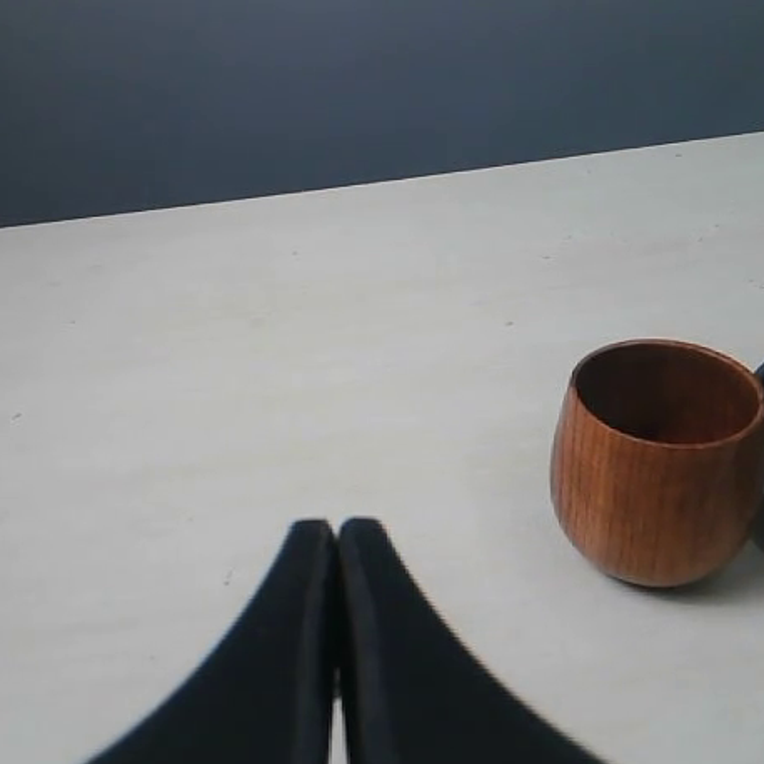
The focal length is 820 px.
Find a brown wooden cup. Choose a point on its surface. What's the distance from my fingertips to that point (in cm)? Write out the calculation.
Where the fingertips would meet: at (336, 581), depth ≈ 12.0 cm
Brown wooden cup: at (641, 482), depth ≈ 29.0 cm
Forward = object depth - fingertip depth = 29.0 - 12.0 = 17.0 cm
Right of the fingertips ≈ 10.9 cm
Down from the fingertips ≈ 1.0 cm
Total distance = √(forward² + right² + down²) = √(17.0² + 10.9² + 1.0²) = 20.2 cm
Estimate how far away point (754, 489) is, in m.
0.296
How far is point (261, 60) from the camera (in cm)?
83.5
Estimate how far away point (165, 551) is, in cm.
36.9
